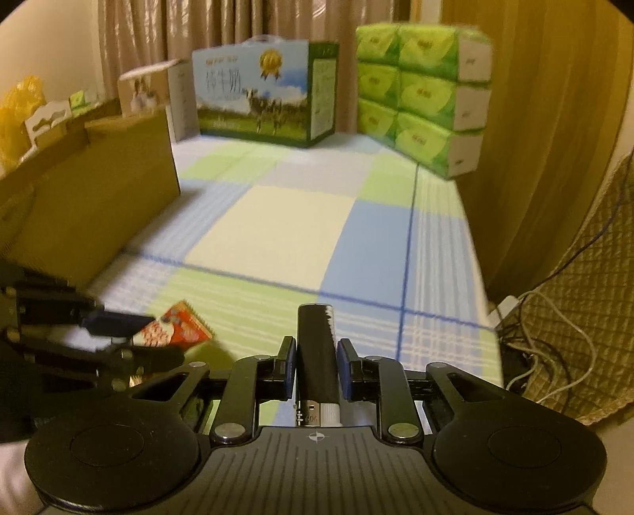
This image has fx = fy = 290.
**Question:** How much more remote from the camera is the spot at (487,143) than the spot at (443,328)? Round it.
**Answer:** Roughly 27 centimeters

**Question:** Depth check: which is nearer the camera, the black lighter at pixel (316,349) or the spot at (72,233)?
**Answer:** The black lighter at pixel (316,349)

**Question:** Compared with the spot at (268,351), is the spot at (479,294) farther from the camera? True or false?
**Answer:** True

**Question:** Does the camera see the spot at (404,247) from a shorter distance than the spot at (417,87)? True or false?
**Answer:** True

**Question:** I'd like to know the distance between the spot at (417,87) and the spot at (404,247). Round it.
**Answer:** Roughly 30 centimeters

